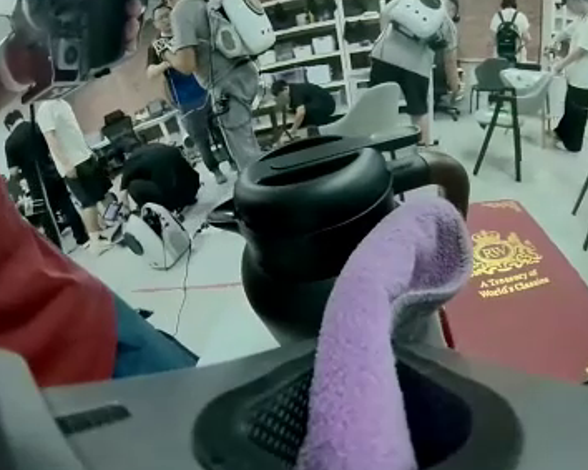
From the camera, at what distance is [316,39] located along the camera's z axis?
289.1 cm

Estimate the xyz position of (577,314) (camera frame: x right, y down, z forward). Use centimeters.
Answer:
(26.6, 8.8, 14.0)

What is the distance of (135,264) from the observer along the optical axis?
75.94 inches

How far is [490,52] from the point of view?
268.8 cm

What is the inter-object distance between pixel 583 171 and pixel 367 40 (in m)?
3.166

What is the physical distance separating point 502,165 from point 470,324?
211.6 cm

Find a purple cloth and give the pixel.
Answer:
(367, 334)

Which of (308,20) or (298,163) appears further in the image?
(308,20)

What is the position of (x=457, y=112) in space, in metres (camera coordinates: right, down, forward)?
(2.194, -1.738, 2.726)

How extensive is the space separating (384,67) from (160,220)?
6.215 ft

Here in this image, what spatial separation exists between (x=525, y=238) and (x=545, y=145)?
8.705 ft

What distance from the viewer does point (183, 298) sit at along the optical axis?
4.844 ft

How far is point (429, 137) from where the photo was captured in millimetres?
2066

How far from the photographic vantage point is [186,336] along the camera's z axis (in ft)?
4.160

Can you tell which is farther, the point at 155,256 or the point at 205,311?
the point at 155,256

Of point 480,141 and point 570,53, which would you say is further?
point 480,141

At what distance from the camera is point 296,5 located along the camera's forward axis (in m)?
2.776

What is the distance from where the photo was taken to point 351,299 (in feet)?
0.255
